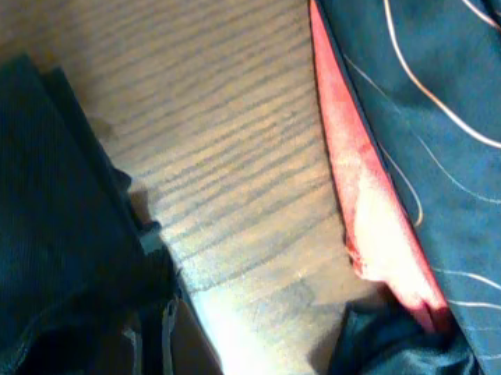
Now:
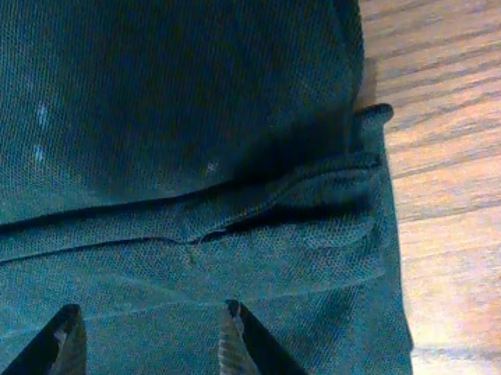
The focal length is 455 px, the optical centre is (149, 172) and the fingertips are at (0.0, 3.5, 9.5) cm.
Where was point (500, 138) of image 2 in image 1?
[245, 216]
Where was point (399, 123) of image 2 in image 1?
[169, 220]
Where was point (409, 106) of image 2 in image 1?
[172, 207]
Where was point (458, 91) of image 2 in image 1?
[203, 189]
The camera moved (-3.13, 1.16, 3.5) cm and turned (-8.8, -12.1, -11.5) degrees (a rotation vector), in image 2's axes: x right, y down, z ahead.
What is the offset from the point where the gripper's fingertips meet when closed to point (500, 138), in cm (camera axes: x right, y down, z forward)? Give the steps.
Same point in image 1: (245, 216)
Lens distortion: small
Corrected for the turn = (245, 216) rotated by (8.8, 12.1, 11.5) degrees = (346, 176)
Parallax in x = 346 - 500 = -154 px
Pixels from centre = 346 - 149 = 197 px
Depth = (focal length × move right - pixels from centre × move ahead) / parallax = (455 × (-3.13) - 197 × 3.5) / (-154) = (-1424.15 - 689.5) / (-154) = -2113.65 / (-154) = 13.7 cm
Right of the camera = (x - centre x) × depth / focal length = (500 - 149) × 13.7 / 455 = 10.6 cm
Down from the camera = (y - centre y) × depth / focal length = (138 - 172) × 13.7 / 455 = -1.0 cm
From the fingertips = (right, down, depth) - fingertips = (10.6, -1.0, 13.7) - (0.0, 3.5, 9.5) = (10.6, -4.5, 4.2) cm
Between the fingers? no
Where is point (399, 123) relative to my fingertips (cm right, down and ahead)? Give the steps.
Same point in image 1: (169, 220)
Lens distortion: small
Corrected for the turn = (169, 220) rotated by (8.8, 12.1, 11.5) degrees = (264, 163)
Parallax in x = 264 - 399 = -135 px
Pixels from centre = 264 - 149 = 115 px
Depth = (focal length × move right - pixels from centre × move ahead) / parallax = (455 × (-3.13) - 115 × 3.5) / (-135) = (-1424.15 - 402.5) / (-135) = -1826.65 / (-135) = 13.5 cm
Right of the camera = (x - centre x) × depth / focal length = (399 - 149) × 13.5 / 455 = 7.4 cm
Down from the camera = (y - centre y) × depth / focal length = (123 - 172) × 13.5 / 455 = -1.5 cm
From the fingertips = (right, down, depth) - fingertips = (7.4, -1.5, 13.5) - (0.0, 3.5, 9.5) = (7.4, -5.0, 4.0) cm
Between the fingers? no
